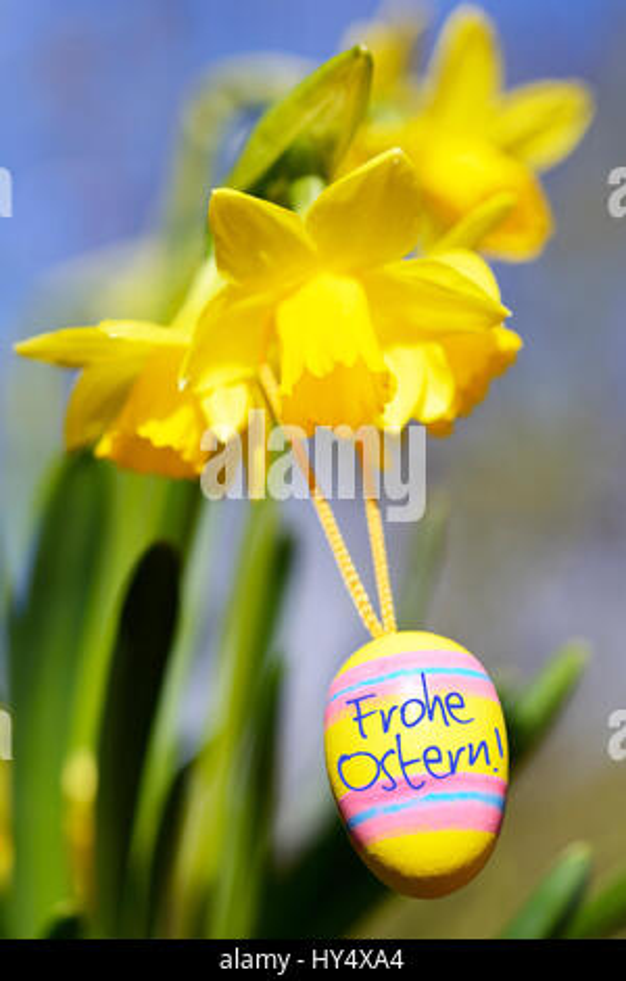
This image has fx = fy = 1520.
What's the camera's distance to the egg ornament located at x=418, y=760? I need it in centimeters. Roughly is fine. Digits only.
23

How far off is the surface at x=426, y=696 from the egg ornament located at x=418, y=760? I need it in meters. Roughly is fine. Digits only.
0.01

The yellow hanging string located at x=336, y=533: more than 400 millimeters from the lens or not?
no

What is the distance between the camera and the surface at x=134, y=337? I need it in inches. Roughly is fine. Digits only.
10

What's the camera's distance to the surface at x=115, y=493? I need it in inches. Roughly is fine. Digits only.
13

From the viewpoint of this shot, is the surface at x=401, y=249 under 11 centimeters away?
no

